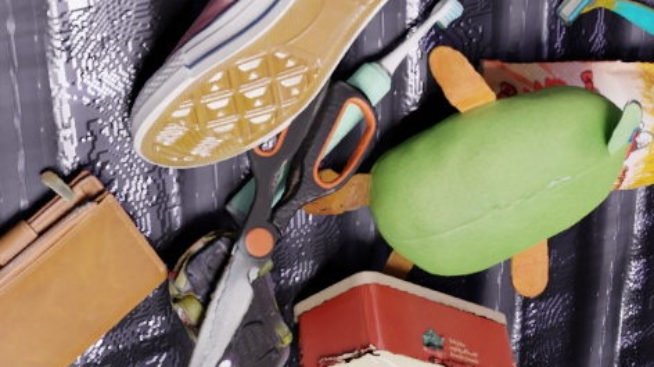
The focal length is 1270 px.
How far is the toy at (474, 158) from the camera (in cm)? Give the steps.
Edges: (307, 209), (641, 111)
Actual span ≈ 25.3 cm
Apparent span = √((641 − 307)² + (209 − 111)²) = 348 px
Distance = focal length × actual span ÷ apparent span = 1270 × 25.3 ÷ 348 = 92.3 cm
